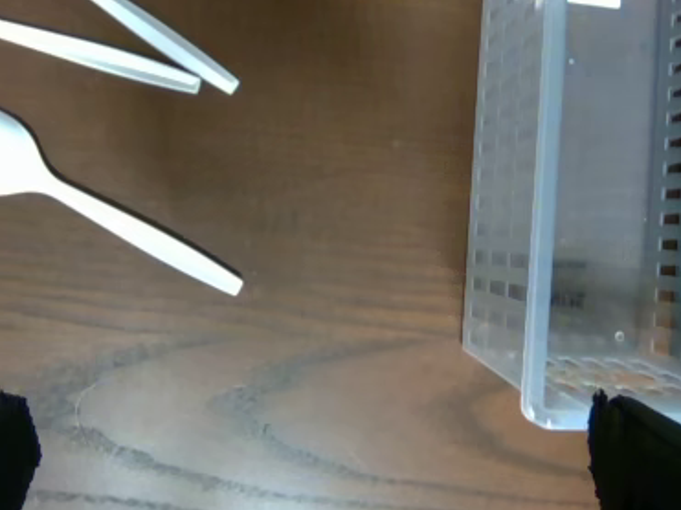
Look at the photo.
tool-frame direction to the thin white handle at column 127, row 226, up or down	down
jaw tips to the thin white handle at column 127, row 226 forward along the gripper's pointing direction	17.9 centimetres
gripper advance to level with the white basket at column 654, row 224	21.5 centimetres
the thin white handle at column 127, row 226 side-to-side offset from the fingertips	8.4 centimetres to the left
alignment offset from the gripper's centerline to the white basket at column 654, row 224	18.8 centimetres to the right / 7.2 centimetres down
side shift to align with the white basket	18.8 centimetres to the right
